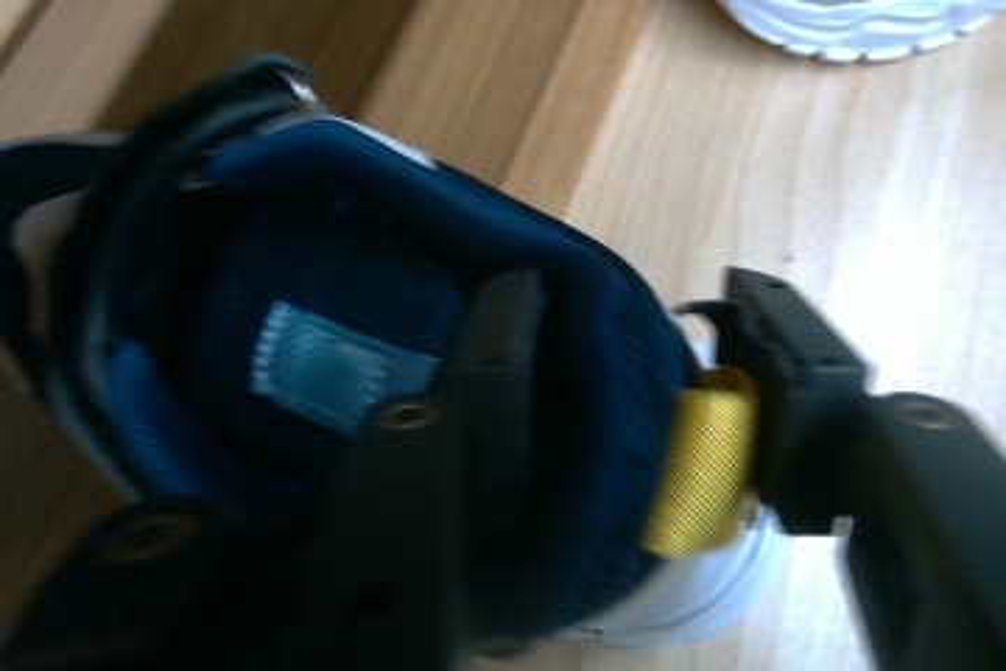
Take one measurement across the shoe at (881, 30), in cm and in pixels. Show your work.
Real size ≈ 8.0 cm
Edges: (747, 30), (976, 30)
Size in the image = 976 - 747 = 229 px
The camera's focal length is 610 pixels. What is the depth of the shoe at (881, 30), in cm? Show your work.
Depth = focal length * real size / size in the image = 610 * 8.0 / 229 = 21.3 cm
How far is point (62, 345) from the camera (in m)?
0.109
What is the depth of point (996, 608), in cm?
4.9
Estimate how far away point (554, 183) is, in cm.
19.1
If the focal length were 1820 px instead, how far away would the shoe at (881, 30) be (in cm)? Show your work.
Depth = focal length * real size / size in the image = 1820 * 8.0 / 229 = 63.6 cm
